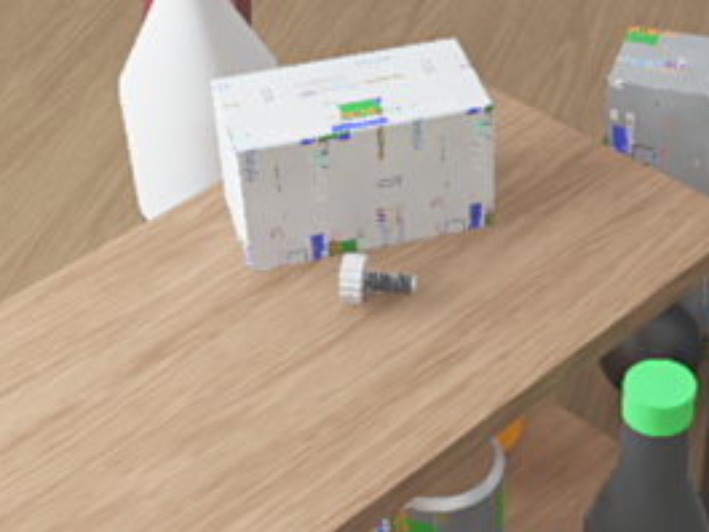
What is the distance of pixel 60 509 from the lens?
68.0cm

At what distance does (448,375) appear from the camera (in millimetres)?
730

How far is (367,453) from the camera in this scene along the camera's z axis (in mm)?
695

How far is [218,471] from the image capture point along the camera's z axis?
0.691 meters

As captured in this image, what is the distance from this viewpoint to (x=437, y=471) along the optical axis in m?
0.699

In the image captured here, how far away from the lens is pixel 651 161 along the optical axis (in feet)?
3.188

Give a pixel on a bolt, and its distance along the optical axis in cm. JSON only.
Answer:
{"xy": [365, 282], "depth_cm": 76.1}

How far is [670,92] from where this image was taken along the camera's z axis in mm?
938
